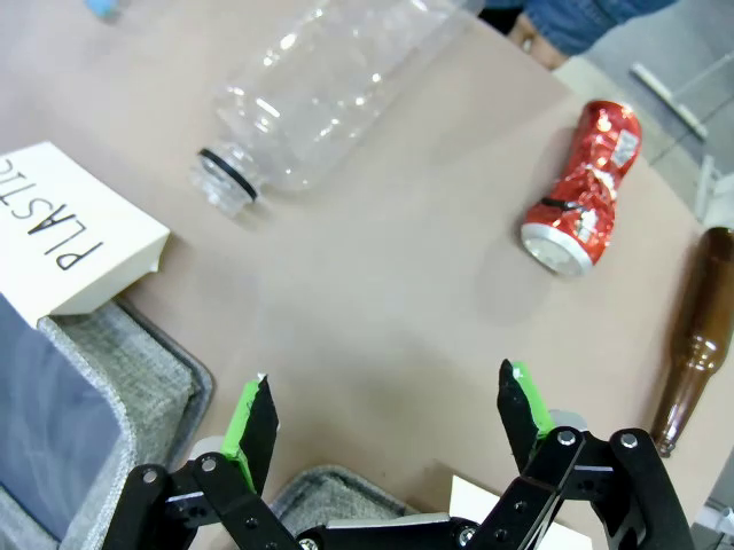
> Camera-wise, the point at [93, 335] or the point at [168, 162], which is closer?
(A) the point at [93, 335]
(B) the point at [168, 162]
A
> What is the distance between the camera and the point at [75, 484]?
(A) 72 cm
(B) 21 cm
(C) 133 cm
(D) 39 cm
B
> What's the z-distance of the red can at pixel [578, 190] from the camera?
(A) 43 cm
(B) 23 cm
B
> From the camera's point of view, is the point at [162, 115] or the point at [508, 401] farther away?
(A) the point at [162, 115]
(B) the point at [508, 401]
A
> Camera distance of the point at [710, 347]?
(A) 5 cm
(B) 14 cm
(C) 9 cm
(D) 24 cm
D
